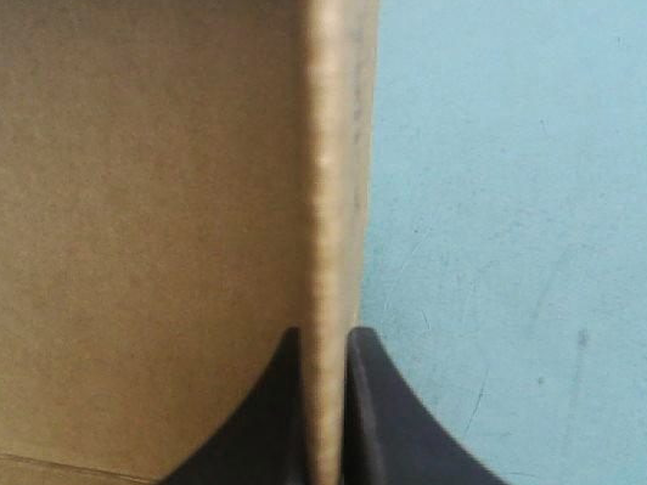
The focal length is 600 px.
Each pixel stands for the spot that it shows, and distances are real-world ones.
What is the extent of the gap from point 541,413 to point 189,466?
13.16 inches

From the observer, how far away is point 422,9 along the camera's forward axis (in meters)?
0.428

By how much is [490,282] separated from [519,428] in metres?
0.087

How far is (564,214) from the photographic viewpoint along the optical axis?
39.3 centimetres

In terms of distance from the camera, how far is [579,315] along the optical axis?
0.378 metres

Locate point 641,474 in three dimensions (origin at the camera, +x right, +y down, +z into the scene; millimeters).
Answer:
(183, 134, 357)

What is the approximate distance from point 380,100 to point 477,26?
0.091 meters

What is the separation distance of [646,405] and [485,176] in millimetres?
167

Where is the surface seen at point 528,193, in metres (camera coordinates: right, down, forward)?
(0.135, -0.032, 0.397)

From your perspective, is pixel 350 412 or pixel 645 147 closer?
pixel 350 412

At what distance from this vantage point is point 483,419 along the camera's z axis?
365 mm

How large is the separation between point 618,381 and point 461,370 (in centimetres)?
9.3

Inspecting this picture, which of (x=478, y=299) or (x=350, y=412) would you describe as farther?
(x=478, y=299)

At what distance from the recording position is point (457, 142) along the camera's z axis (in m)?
0.406

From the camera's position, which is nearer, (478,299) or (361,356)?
(361,356)

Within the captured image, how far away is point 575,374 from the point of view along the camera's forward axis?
37.0cm

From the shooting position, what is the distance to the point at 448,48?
1.383ft

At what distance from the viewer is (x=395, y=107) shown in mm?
412

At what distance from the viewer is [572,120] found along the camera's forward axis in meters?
0.408

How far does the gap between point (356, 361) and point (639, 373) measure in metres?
0.329

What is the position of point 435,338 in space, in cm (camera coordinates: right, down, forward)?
(7.0, 5.9, 37.6)
